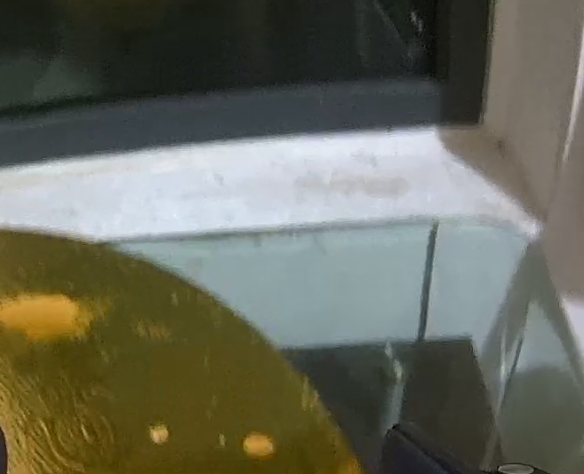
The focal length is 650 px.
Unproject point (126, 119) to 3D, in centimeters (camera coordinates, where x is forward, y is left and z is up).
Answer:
(50.3, 12.7, 9.3)

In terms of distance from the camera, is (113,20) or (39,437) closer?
(39,437)

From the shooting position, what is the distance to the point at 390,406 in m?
0.36

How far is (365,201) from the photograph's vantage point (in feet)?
1.57

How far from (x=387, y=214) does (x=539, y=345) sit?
14.3 cm

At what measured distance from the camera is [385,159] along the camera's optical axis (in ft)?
1.69

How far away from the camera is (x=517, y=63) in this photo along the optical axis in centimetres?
46.3

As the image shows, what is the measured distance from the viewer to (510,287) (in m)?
0.42

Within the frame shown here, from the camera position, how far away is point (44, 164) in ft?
1.68

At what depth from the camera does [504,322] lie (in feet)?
1.32

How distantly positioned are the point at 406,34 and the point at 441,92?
5.3 cm

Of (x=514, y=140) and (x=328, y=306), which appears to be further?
(x=514, y=140)

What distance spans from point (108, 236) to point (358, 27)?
0.24 metres

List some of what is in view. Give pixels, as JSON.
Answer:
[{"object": "glass side table", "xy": [465, 289]}]

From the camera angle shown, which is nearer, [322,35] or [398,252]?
[398,252]

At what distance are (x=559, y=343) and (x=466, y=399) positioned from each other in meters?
0.08

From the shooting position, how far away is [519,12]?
1.448ft

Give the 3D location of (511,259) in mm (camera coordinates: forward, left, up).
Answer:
(440, -152, -14)
